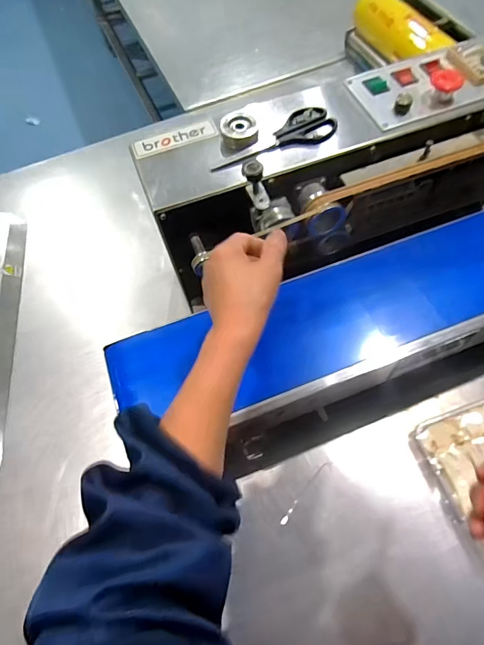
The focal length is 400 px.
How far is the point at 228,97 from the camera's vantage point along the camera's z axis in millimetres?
974

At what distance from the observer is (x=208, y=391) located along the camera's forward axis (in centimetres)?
32.0

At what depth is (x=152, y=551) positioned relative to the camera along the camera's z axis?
245 millimetres

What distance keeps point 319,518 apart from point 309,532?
0.074 feet

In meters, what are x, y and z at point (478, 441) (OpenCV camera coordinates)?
(0.314, 0.158, 0.534)

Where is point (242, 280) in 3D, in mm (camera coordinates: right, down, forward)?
(0, -37, 353)

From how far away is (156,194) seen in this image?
468mm

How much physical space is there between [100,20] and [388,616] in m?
2.793

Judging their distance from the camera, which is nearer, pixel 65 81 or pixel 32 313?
pixel 32 313

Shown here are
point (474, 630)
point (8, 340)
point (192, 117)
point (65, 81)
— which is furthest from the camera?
point (65, 81)

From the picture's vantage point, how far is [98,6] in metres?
2.156

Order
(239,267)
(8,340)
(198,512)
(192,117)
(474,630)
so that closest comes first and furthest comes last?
(198,512), (239,267), (474,630), (8,340), (192,117)

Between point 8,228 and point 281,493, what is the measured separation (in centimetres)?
70.0

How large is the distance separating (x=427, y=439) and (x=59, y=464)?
530 millimetres

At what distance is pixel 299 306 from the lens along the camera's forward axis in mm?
514

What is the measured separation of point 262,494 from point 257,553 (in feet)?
0.231

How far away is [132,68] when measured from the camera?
2.099 metres

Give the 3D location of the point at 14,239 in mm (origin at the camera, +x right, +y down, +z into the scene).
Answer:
(-440, -160, 785)

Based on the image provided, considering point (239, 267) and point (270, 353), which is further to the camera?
point (270, 353)

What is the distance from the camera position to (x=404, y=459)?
0.553 m

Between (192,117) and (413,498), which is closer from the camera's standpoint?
(413,498)

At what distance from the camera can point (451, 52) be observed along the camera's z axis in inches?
20.77

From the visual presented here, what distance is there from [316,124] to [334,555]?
54.6cm
